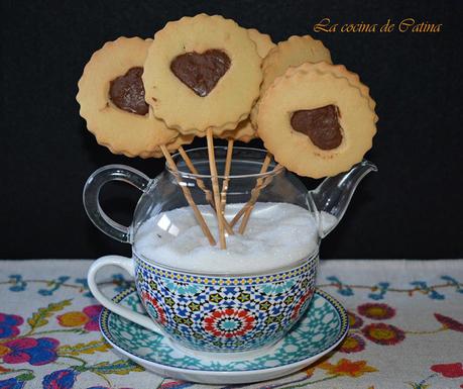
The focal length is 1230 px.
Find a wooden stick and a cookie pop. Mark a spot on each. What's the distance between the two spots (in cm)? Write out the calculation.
Wooden stick: pixel (216, 188), depth ≈ 74.1 cm
Cookie pop: pixel (127, 108), depth ≈ 76.1 cm
Offset across the image ≈ 7.4 cm
Depth offset = 76.1 - 74.1 = 2.0 cm
Straight-line distance = √(offset across the image² + depth offset²) = √(7.4² + 2.0²) = 7.7 cm
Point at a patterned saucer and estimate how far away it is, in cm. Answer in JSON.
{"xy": [229, 371], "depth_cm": 73.3}
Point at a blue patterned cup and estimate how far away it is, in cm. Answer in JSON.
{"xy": [215, 304], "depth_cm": 73.6}
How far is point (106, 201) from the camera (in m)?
0.998
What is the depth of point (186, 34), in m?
0.742
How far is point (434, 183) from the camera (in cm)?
99.7
